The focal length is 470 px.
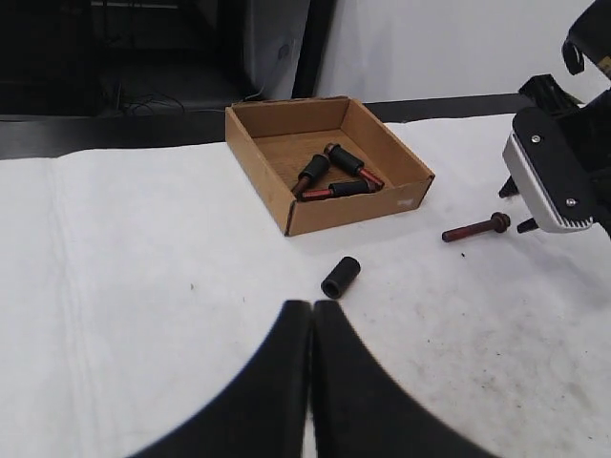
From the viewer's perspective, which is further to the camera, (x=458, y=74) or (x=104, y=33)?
(x=104, y=33)

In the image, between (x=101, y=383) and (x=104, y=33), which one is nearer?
(x=101, y=383)

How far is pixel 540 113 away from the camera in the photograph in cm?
30.1

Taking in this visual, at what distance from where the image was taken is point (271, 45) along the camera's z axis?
176.8cm

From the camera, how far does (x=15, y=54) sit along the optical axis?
1553 mm

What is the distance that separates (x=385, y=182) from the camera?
1.603 feet

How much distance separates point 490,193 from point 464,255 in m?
0.12

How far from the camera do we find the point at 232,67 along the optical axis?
2164 mm

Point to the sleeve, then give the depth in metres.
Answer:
(341, 277), 0.357 metres

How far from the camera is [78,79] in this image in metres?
1.66

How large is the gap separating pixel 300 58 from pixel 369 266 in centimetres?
123.1

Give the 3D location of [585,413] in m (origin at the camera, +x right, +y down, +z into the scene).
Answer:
(0.189, 0.139, 0.322)

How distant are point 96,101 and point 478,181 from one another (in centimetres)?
160.0

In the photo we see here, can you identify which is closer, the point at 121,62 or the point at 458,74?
the point at 458,74

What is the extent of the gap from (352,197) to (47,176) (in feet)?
0.85

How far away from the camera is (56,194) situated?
38.9 centimetres

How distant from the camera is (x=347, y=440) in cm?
6.2

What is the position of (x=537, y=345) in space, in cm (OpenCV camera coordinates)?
(17.6, 10.4, 36.1)
